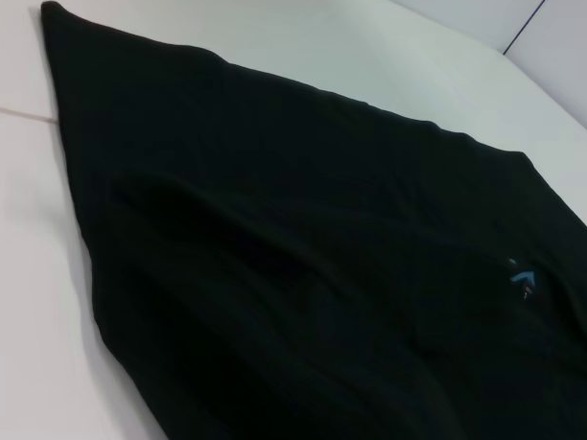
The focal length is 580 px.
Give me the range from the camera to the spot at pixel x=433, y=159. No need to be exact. 52 centimeters
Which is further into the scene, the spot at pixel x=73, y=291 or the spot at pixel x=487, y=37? the spot at pixel x=487, y=37
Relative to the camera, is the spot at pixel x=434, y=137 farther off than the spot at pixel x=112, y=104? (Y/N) Y
